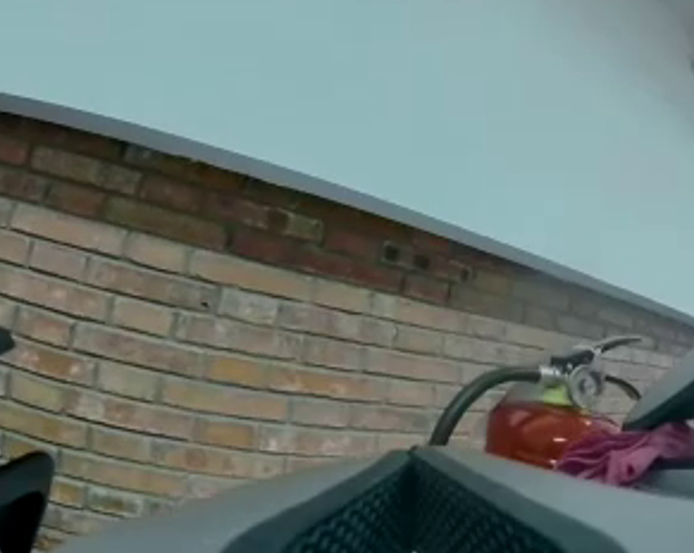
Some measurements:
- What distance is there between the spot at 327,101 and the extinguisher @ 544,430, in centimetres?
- Roughly 59.3 centimeters.
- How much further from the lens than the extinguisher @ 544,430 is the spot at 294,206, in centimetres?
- Roughly 47.9 centimeters.
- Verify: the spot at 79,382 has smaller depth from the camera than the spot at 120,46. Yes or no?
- No.
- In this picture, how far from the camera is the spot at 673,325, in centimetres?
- Roughly 109.8 centimeters.
